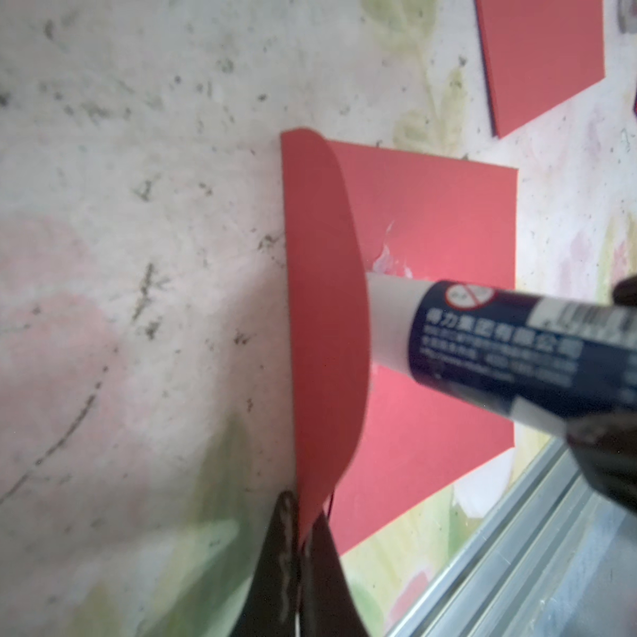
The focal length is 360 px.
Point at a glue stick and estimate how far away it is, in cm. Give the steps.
Location: (544, 359)
Opposite edges: (580, 417), (596, 305)
Size in the image = √((596 − 580)² + (417 − 305)²) = 113 px
Real size ≈ 1.9 cm
Distance from the camera = focal length × real size ÷ size in the image = 360 × 1.9 ÷ 113 = 6.1 cm
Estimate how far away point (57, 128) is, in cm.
6.1
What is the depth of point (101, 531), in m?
0.07
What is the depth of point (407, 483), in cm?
12.6
